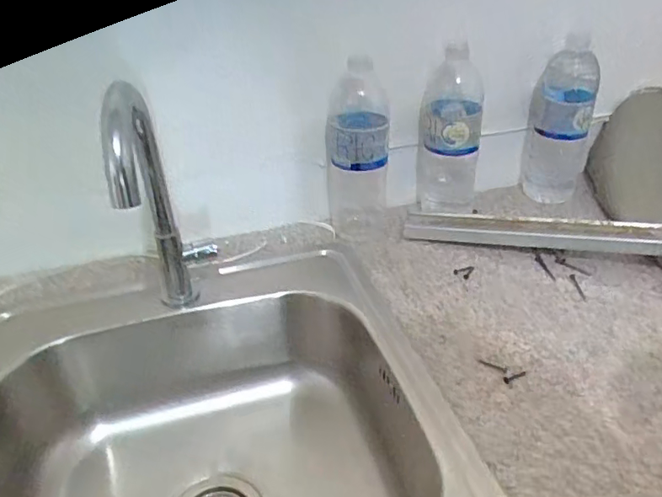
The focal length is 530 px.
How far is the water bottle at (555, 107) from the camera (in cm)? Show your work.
Endpoints: (576, 33), (543, 203)
Real span ~ 26.4 cm
Apparent span = sqrt((576 - 543)**2 + (203 - 33)**2) = 173 px
Distance = focal length * real span / apparent span = 530 * 26.4 / 173 = 80.9 cm
